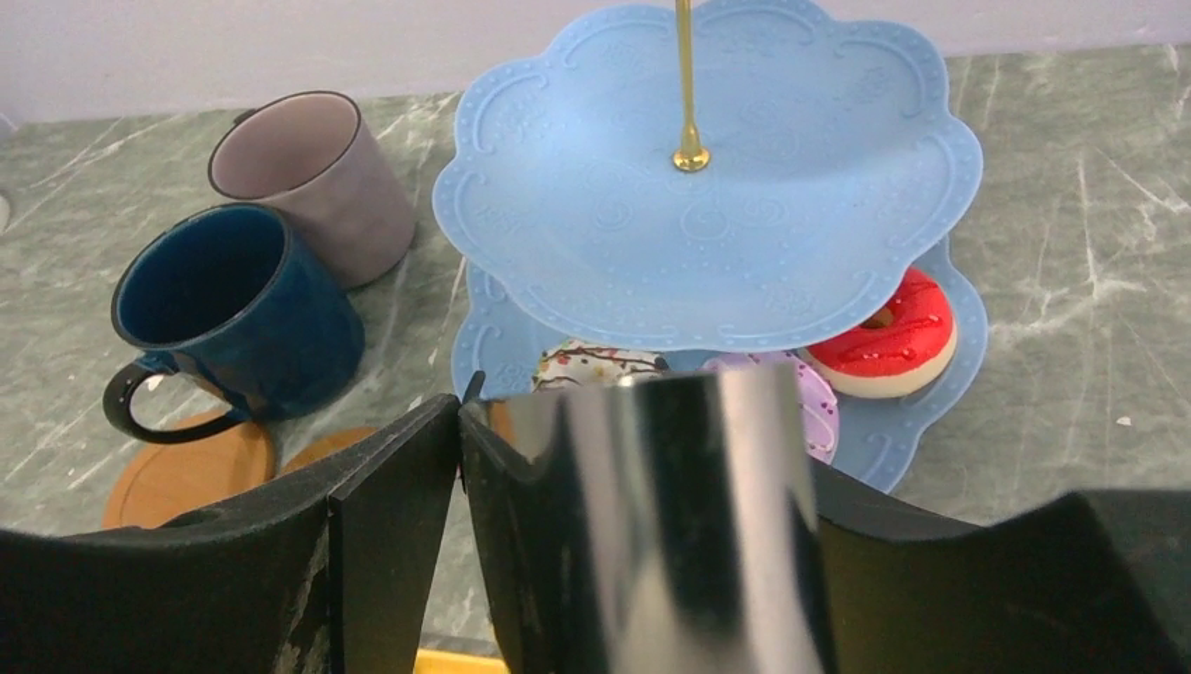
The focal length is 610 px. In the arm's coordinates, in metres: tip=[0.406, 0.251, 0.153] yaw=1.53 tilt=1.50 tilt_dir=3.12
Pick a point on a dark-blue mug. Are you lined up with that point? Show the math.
Dark-blue mug: pixel (270, 336)
Where the gripper would land, going straight down: (658, 567)
Offset right in the image ≈ -0.170 m
Offset up in the image ≈ 0.093 m
Image right, in the arm's axes = (cos(yaw), sin(yaw)) = (cos(1.53), sin(1.53)) = (0.041, 0.999)
Image up, in the arm's axes = (-sin(yaw), cos(yaw)) = (-0.999, 0.041)
Move = offset right × image right + offset up × image up = -0.170 × (0.041, 0.999) + 0.093 × (-0.999, 0.041) = (-0.100, -0.166) m
Target = tip + move = (0.406, 0.251) + (-0.100, -0.166) = (0.306, 0.085) m
Length of the move = √((-0.100)² + (-0.166)²) = 0.194 m
Lined up (within 0.02 m)? 0.194 ≥ 0.02, so no
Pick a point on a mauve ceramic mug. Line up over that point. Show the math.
Mauve ceramic mug: pixel (295, 162)
Where the gripper would land, going straight down: (658, 567)
Offset right in the image ≈ -0.206 m
Offset up in the image ≈ 0.232 m
Image right, in the arm's axes = (cos(yaw), sin(yaw)) = (cos(1.53), sin(1.53)) = (0.041, 0.999)
Image up, in the arm's axes = (-sin(yaw), cos(yaw)) = (-0.999, 0.041)
Move = offset right × image right + offset up × image up = -0.206 × (0.041, 0.999) + 0.232 × (-0.999, 0.041) = (-0.240, -0.196) m
Target = tip + move = (0.406, 0.251) + (-0.240, -0.196) = (0.166, 0.055) m
Length of the move = √((-0.240)² + (-0.196)²) = 0.310 m
Already lined up (within 0.02 m)? 0.310 ≥ 0.02, so no
